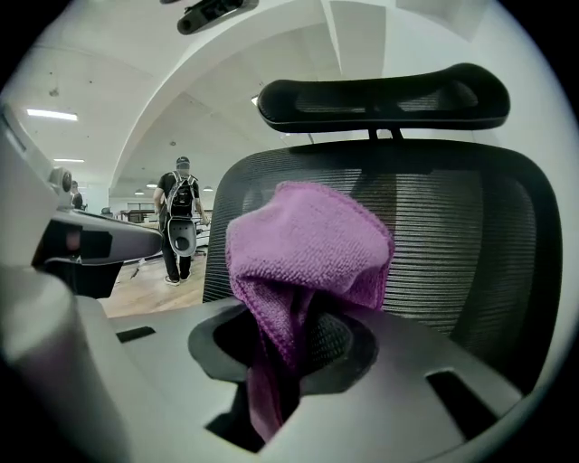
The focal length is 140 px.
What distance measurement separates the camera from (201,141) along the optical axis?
3.317 m

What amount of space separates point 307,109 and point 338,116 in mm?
41

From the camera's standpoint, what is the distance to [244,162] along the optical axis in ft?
0.621

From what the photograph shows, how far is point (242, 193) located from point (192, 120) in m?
4.239

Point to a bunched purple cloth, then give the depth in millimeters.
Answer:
[308,239], 62 millimeters

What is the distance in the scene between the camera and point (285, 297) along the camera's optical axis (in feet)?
0.234

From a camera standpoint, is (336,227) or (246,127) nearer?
(336,227)

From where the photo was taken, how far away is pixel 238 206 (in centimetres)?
16.6

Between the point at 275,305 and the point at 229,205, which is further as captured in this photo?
the point at 229,205

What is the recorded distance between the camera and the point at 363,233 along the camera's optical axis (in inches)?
2.58

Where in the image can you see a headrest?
(379, 96)

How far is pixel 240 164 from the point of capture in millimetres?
192

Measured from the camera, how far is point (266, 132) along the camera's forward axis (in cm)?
341.9

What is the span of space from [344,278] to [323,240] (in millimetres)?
21

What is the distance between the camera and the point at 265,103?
15.4 centimetres

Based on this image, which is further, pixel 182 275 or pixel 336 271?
pixel 182 275

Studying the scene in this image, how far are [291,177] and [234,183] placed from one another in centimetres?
8.7

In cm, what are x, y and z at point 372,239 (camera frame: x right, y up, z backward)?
(4.5, -0.5, -6.6)

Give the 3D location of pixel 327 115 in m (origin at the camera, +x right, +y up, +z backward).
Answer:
(0.047, 0.136, -0.132)
